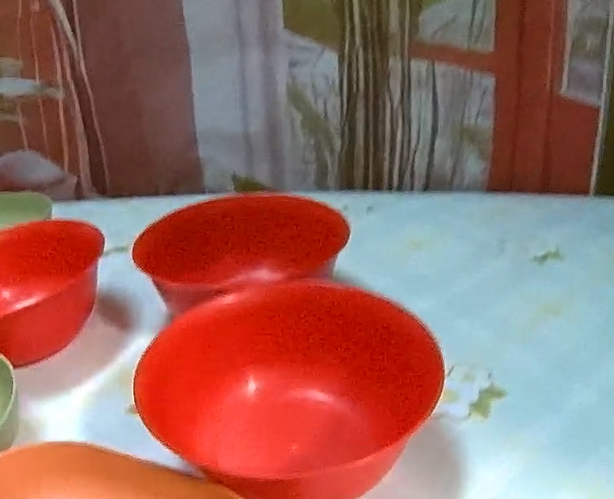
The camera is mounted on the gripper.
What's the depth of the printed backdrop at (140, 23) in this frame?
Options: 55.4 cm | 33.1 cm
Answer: 55.4 cm
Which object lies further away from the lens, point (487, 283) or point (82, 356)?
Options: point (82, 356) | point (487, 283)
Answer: point (487, 283)
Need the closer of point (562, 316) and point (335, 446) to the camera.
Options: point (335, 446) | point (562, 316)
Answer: point (335, 446)
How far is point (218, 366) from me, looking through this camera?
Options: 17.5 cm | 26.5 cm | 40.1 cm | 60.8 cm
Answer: 26.5 cm
